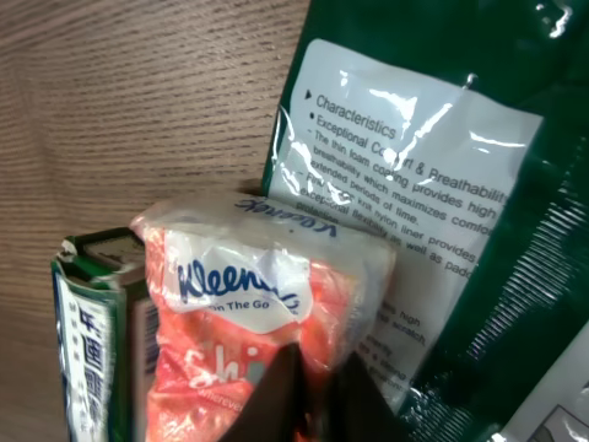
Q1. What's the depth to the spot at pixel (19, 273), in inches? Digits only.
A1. 7.0

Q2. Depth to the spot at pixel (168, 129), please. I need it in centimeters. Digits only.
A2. 12.2

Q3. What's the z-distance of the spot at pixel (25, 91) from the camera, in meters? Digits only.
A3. 0.145

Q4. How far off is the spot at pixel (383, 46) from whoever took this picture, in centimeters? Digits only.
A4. 7.6

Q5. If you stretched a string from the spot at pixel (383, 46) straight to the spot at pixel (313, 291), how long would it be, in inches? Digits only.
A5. 2.0

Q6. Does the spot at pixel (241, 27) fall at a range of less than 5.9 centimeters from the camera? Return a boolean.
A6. False

